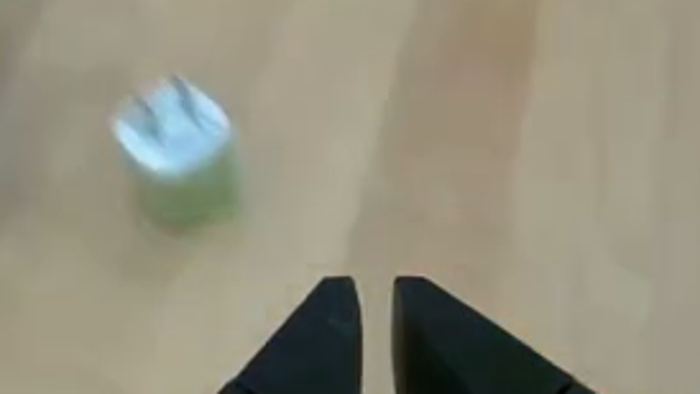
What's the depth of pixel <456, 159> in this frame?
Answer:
approximately 28.1 cm
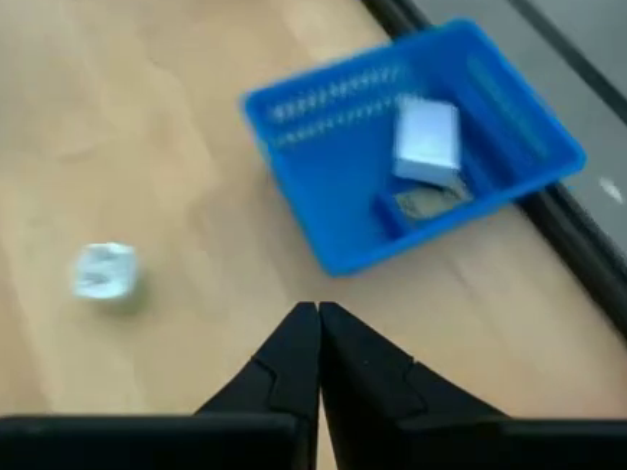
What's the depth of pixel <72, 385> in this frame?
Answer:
approximately 23.3 cm
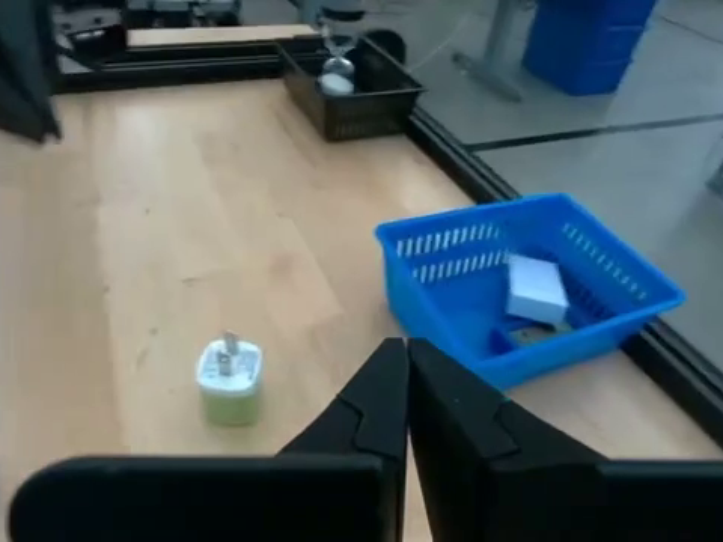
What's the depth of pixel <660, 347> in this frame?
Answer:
approximately 30.2 cm
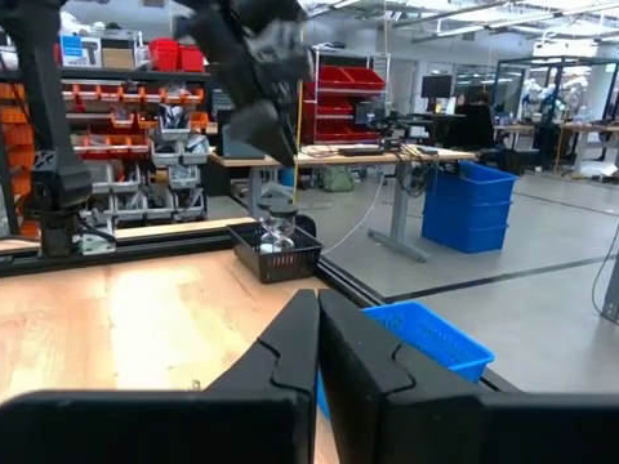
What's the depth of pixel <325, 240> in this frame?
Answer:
approximately 343.2 cm
